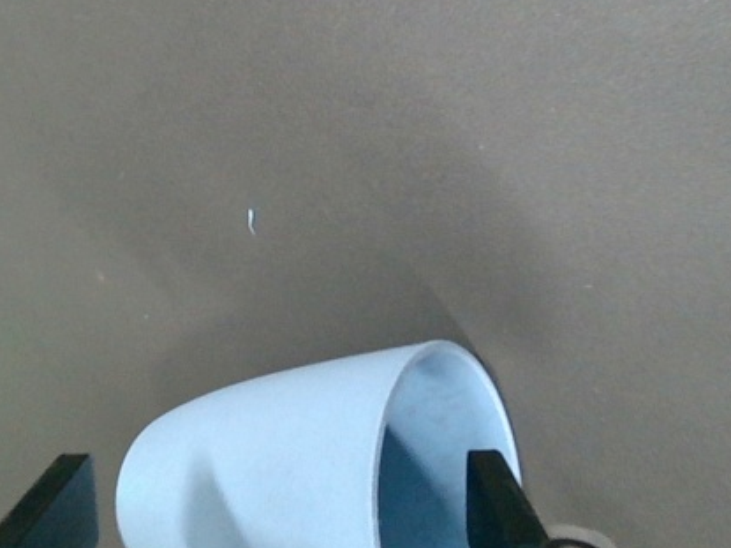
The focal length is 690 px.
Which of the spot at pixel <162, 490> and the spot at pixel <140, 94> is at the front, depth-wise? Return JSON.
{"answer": "spot at pixel <162, 490>"}
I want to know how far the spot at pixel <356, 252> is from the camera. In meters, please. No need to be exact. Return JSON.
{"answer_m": 0.21}
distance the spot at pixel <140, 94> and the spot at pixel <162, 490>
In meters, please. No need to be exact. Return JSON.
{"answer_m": 0.13}
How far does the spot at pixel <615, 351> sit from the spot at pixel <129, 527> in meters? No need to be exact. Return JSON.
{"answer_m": 0.15}
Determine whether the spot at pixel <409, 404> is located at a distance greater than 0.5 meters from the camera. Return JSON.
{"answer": false}
